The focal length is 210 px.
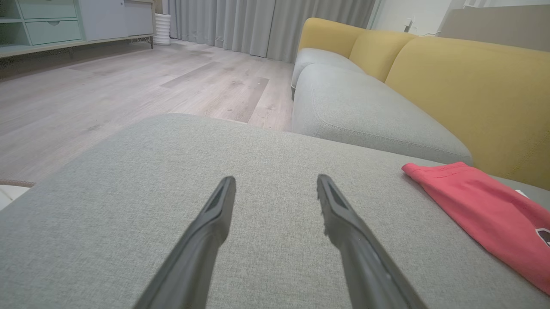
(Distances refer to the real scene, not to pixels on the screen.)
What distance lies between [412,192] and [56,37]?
2.318 metres

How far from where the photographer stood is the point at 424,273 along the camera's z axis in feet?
0.677

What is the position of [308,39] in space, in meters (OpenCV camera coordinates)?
(0.426, -1.563, 2.609)

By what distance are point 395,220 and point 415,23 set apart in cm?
235.1

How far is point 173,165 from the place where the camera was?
285 mm

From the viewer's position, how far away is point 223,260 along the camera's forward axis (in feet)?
0.614

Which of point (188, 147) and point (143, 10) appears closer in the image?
point (188, 147)

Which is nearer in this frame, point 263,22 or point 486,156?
point 486,156

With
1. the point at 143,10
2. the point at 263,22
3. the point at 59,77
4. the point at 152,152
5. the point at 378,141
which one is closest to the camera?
the point at 152,152

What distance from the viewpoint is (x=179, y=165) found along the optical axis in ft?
0.934

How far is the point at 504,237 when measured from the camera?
0.223m

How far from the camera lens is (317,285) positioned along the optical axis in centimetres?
18.3

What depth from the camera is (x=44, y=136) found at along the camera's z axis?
0.847 m

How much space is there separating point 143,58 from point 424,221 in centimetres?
265.8

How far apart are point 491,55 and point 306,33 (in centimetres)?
226.2

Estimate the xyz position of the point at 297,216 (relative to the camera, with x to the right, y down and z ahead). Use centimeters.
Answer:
(2.5, 6.0, 23.9)

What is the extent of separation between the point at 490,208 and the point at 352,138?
1.323 feet

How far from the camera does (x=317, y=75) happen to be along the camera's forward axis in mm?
1137

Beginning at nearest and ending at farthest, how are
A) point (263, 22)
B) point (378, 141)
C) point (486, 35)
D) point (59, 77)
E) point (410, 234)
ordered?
point (410, 234) < point (378, 141) < point (486, 35) < point (59, 77) < point (263, 22)

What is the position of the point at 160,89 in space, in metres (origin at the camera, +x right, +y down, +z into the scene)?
(-0.820, -0.529, 1.481)

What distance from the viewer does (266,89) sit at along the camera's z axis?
1983 mm

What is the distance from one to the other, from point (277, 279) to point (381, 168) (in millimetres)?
276
